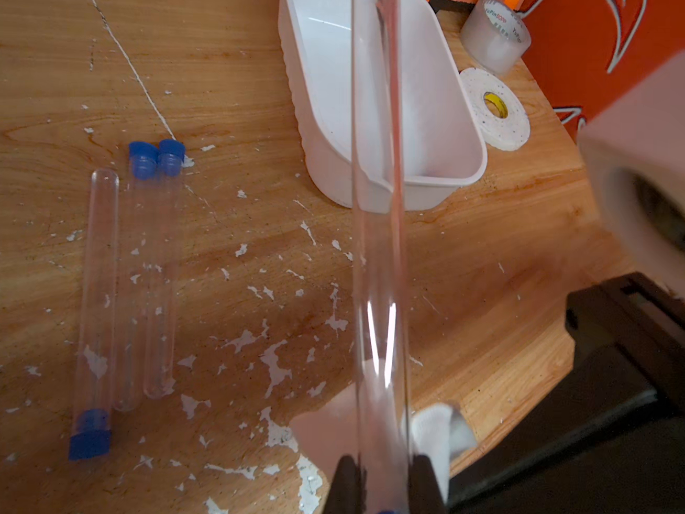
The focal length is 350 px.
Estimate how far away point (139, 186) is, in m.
0.237
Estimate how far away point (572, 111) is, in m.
0.626
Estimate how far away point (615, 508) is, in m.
0.084
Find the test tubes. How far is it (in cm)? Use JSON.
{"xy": [98, 309], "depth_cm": 20.2}
